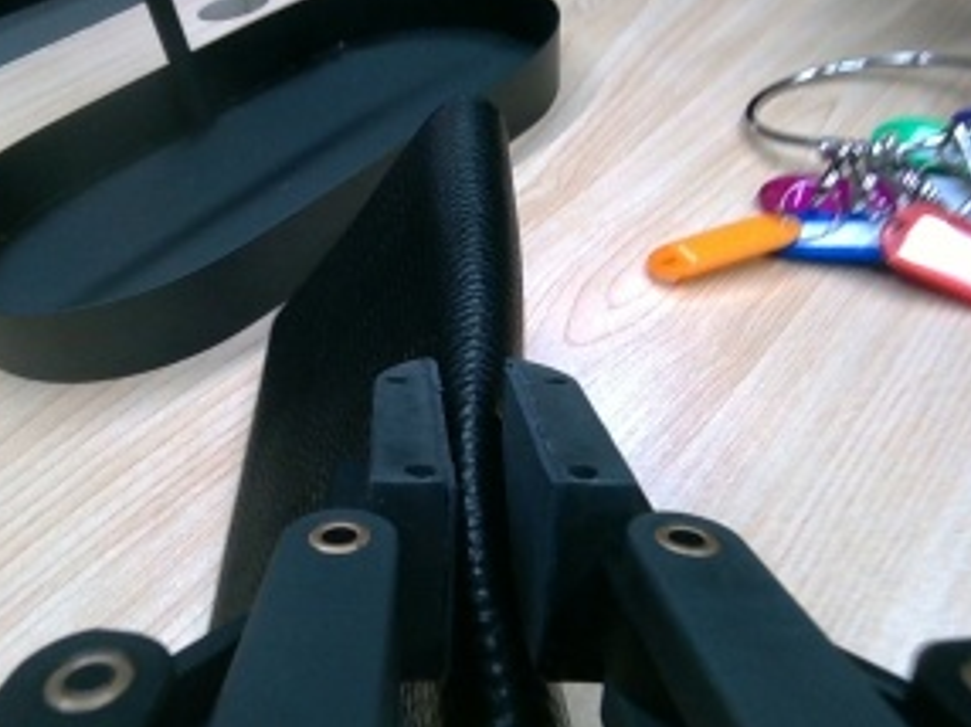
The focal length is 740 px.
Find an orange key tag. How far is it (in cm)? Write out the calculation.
Position in the image: (745, 239)
Opposite edges: (648, 271), (799, 221)
Size in pixels = √((799 - 648)² + (271 - 221)²) = 159 px
Real size ≈ 4.9 cm
Distance = focal length × real size / size in pixels = 740 × 4.9 / 159 = 22.8 cm
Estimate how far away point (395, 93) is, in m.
0.36
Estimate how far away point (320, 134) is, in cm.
34.7
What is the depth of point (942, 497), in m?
0.17
